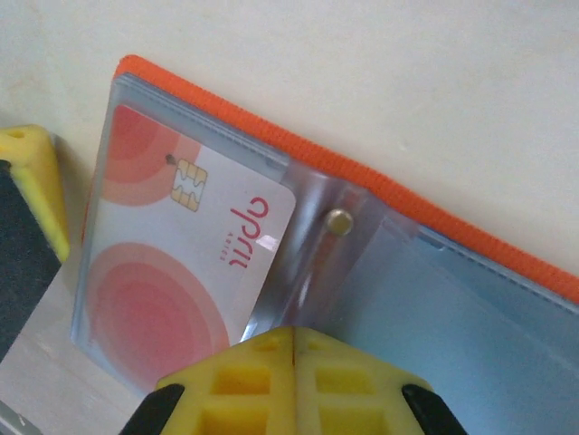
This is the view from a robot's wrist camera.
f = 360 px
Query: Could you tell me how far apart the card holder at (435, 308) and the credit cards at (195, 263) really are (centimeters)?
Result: 5.9 centimeters
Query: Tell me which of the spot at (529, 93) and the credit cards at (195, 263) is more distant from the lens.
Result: The credit cards at (195, 263)
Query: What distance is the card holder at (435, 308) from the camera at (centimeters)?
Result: 7.8 centimeters
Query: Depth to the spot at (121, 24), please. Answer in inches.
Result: 3.8 inches
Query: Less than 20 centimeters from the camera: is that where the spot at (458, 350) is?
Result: Yes
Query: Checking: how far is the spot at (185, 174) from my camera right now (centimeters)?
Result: 8.7 centimeters
